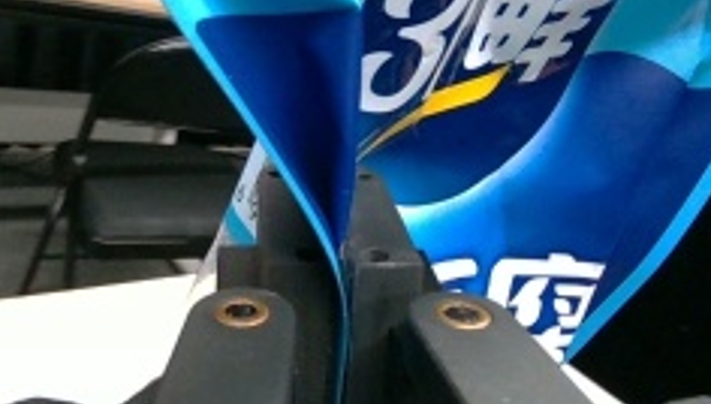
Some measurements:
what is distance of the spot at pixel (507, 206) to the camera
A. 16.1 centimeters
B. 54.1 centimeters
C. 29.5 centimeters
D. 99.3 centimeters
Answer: A
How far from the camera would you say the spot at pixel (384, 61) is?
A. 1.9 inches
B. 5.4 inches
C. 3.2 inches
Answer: B
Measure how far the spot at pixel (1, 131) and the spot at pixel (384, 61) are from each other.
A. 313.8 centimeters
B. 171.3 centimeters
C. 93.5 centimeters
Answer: B
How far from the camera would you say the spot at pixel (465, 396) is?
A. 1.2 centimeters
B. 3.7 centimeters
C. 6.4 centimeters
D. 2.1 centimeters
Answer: C
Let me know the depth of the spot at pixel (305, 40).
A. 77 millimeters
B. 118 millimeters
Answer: A
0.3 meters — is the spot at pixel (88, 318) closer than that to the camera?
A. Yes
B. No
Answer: B
